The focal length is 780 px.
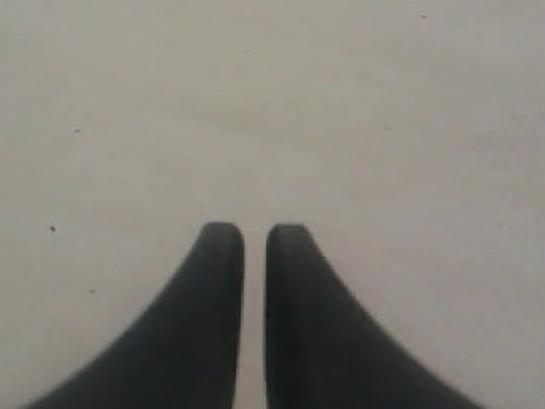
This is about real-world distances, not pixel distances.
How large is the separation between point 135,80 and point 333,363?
382 millimetres

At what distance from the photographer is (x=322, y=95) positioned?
0.455 m

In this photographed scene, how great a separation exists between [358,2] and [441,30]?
62 millimetres

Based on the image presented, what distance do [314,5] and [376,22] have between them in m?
0.045

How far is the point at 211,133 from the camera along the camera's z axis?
0.416 metres

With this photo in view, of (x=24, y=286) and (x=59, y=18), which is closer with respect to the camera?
(x=24, y=286)

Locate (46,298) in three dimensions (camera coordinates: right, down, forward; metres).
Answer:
(-0.092, 0.038, 0.326)

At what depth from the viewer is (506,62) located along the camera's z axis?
1.679 feet

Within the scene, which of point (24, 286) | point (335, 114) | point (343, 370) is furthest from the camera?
point (335, 114)

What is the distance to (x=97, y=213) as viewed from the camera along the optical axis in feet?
1.192

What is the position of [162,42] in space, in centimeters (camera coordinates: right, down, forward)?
(-6.8, -10.0, 47.2)

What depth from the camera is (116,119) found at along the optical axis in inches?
16.26

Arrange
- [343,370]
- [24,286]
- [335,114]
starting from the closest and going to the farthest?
1. [343,370]
2. [24,286]
3. [335,114]

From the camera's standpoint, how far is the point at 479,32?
21.13 inches

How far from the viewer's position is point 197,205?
377mm

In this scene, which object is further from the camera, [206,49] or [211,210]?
[206,49]

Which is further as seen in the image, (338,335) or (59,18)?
(59,18)

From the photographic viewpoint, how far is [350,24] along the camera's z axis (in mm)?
520

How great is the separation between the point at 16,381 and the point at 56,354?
17 mm

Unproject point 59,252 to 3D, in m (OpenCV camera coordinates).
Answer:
(-0.092, 0.020, 0.345)

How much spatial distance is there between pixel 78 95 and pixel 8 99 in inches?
1.42

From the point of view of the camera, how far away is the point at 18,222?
35.3cm

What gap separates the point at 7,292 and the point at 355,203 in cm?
16.7
